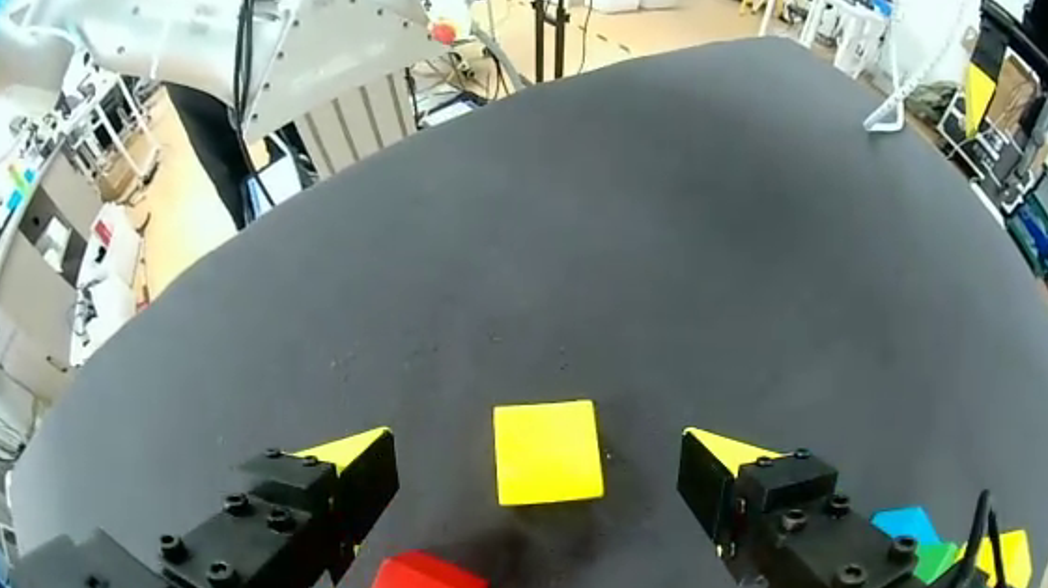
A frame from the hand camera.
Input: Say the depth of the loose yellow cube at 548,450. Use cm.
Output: 10.4 centimeters.
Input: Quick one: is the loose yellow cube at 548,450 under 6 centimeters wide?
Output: Yes.
